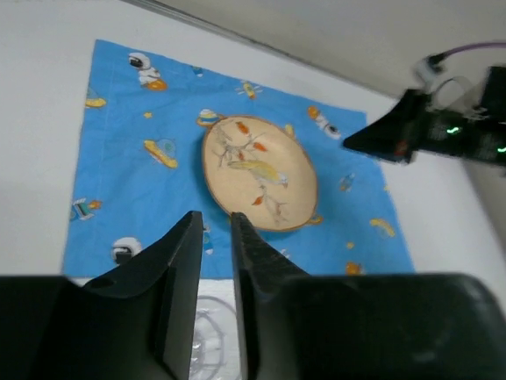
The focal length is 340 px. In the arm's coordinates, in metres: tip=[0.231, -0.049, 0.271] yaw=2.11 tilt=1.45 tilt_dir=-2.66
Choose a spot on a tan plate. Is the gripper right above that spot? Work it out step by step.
Tan plate: at (259, 173)
Going straight down, the gripper lands at: (116, 317)
Gap right in the picture ≈ 0.179 m
Gap up in the picture ≈ 0.219 m
Picture right, in the arm's axes = (cos(yaw), sin(yaw)) = (cos(2.11), sin(2.11)) = (-0.513, 0.858)
Picture up, in the arm's axes = (-sin(yaw), cos(yaw)) = (-0.858, -0.513)
Move = gap right * picture right + gap up * picture up = 0.179 * (-0.513, 0.858) + 0.219 * (-0.858, -0.513) = (-0.280, 0.041) m
Target = tip + move = (0.231, -0.049) + (-0.280, 0.041) = (-0.049, -0.008) m
Length of the move = sqrt((-0.280)^2 + 0.041^2) = 0.283 m
Lined up (within 0.02 m)? 0.283 >= 0.02, so no
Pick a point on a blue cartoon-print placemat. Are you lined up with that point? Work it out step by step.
Blue cartoon-print placemat: at (152, 104)
Going straight down, the gripper lands at: (116, 317)
Gap right in the picture ≈ 0.005 m
Gap up in the picture ≈ 0.297 m
Picture right, in the arm's axes = (cos(yaw), sin(yaw)) = (cos(2.11), sin(2.11)) = (-0.513, 0.858)
Picture up, in the arm's axes = (-sin(yaw), cos(yaw)) = (-0.858, -0.513)
Move = gap right * picture right + gap up * picture up = 0.005 * (-0.513, 0.858) + 0.297 * (-0.858, -0.513) = (-0.257, -0.148) m
Target = tip + move = (0.231, -0.049) + (-0.257, -0.148) = (-0.026, -0.197) m
Length of the move = sqrt((-0.257)^2 + (-0.148)^2) = 0.297 m
Lined up (within 0.02 m)? 0.297 >= 0.02, so no
